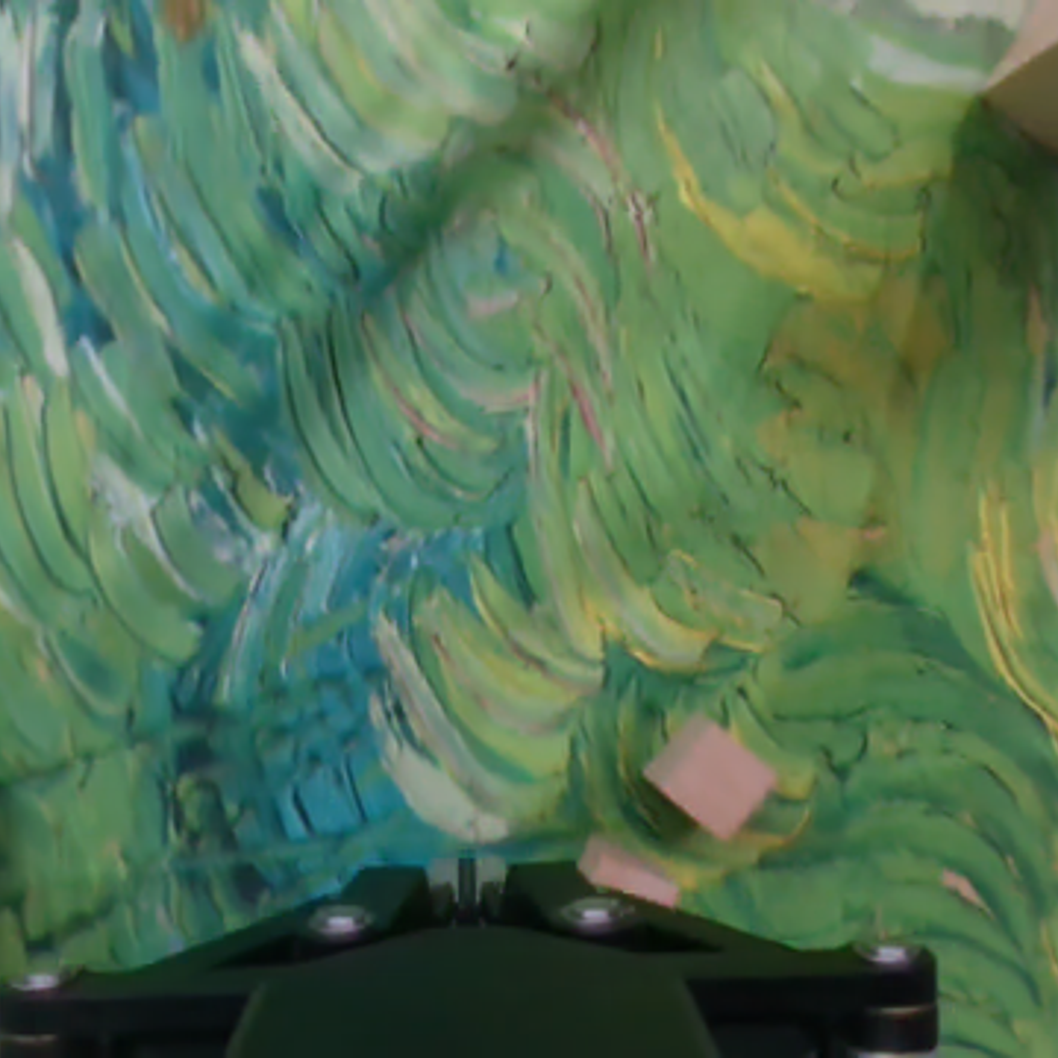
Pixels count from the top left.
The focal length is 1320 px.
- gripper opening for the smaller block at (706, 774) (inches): 1.0
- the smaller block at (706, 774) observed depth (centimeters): 30.4
